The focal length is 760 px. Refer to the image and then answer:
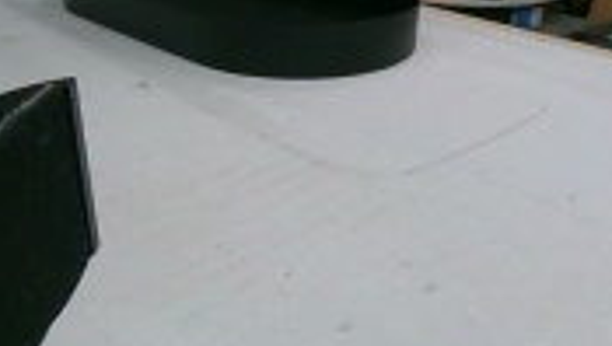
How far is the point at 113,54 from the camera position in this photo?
45.4cm

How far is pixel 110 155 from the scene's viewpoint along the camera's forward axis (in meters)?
0.322

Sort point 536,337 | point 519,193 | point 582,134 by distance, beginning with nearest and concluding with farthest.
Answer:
point 536,337, point 519,193, point 582,134

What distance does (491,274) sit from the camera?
0.796 ft

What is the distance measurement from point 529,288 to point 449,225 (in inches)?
1.69

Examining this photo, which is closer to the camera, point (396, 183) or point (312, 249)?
point (312, 249)

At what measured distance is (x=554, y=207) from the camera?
282mm

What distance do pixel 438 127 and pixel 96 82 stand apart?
0.597 ft

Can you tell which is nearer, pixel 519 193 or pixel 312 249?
pixel 312 249

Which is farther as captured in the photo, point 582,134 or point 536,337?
point 582,134

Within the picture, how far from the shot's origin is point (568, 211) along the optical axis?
0.911ft

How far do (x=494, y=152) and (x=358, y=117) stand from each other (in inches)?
2.75

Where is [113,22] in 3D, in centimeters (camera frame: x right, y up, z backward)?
(-12.4, 9.8, -49.5)

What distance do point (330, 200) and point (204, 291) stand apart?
6.8cm

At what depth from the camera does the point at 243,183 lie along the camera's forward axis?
0.985 feet

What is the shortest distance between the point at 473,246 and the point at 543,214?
0.037m

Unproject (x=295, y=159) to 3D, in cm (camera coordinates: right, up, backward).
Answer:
(-0.4, 0.6, -32.0)

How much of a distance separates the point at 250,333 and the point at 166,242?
0.190ft

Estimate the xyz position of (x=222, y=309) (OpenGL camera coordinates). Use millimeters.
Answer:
(-23, -39, -229)

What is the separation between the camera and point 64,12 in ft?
1.764

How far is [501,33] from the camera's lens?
1.649 feet

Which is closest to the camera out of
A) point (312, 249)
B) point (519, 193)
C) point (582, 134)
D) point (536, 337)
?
point (536, 337)

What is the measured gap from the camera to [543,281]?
0.238 meters
